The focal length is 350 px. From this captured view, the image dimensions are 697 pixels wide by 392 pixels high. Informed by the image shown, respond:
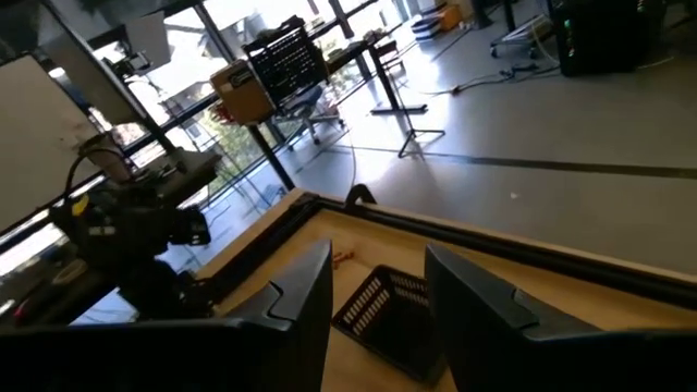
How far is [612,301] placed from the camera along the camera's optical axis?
1.251 ft

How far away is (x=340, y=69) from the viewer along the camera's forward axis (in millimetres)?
2681

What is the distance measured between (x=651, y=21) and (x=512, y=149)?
1.29 metres

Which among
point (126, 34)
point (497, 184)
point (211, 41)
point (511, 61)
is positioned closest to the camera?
point (497, 184)

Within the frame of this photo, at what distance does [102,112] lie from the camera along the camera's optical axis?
117.6 centimetres

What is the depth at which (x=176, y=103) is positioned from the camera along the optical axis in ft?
11.40

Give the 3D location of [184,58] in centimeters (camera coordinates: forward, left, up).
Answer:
(345.0, 168.3, 136.0)

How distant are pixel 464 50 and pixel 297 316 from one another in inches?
181.75

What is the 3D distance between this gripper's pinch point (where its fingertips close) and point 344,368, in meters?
0.41

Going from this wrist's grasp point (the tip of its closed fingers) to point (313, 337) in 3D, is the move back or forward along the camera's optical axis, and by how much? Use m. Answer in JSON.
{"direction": "back", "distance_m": 0.036}

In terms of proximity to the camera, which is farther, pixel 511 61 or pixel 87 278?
pixel 511 61

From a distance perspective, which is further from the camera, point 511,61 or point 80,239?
point 511,61

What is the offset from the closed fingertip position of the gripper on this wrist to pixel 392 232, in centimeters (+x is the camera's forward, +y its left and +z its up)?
(53.6, -5.7, -4.7)

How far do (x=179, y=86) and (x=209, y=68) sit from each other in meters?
0.36

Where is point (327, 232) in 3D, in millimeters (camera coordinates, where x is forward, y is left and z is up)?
(741, 59, -75)

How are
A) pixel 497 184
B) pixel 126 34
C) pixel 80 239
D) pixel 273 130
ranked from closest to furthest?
pixel 80 239
pixel 497 184
pixel 126 34
pixel 273 130

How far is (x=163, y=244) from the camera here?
51.9 cm

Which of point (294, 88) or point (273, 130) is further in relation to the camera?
point (273, 130)

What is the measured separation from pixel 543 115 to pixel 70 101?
337.9cm

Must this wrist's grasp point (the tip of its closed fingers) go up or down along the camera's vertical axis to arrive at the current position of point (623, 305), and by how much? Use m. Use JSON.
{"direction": "down", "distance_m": 0.098}

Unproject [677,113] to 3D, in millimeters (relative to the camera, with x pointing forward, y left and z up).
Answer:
(1824, -1678, 431)

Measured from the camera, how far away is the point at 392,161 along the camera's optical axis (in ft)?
9.09

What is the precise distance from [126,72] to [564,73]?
9.294ft

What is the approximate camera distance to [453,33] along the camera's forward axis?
493.1cm

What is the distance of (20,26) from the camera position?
8.941ft

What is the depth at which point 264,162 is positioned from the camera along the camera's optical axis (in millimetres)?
3847

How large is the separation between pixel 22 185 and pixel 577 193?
136.65 inches
